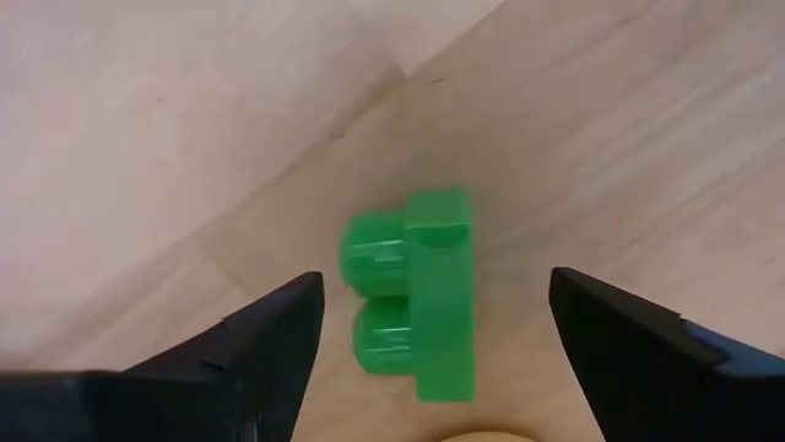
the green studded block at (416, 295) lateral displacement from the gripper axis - Left: 4 mm
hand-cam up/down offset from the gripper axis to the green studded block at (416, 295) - Down: 2 mm
